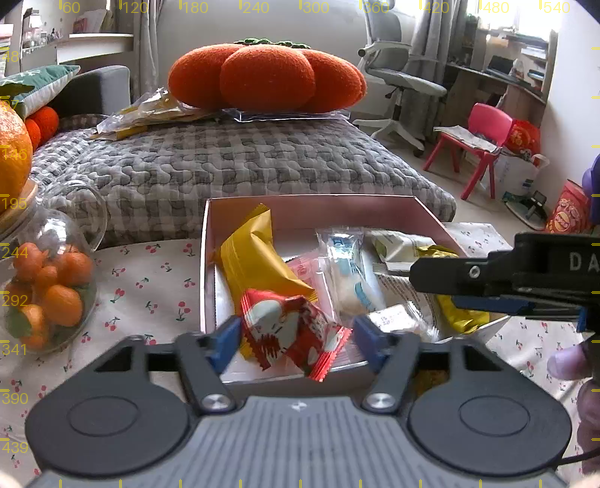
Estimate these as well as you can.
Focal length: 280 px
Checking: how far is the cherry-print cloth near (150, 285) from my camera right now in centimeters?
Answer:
23.7
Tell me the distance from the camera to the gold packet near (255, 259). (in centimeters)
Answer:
20.2
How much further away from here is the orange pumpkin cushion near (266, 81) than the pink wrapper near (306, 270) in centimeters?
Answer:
10.6
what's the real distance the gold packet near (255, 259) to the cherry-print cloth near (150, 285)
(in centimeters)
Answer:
11.7
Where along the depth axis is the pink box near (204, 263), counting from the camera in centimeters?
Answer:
20.6
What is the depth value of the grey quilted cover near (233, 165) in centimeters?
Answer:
30.4
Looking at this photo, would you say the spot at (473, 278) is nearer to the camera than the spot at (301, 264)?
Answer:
yep
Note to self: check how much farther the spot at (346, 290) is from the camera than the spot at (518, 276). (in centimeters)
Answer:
15.6
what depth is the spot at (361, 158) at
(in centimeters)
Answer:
34.8
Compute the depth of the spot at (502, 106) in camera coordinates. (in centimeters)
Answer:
113.8
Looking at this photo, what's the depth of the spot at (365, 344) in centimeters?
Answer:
10.2
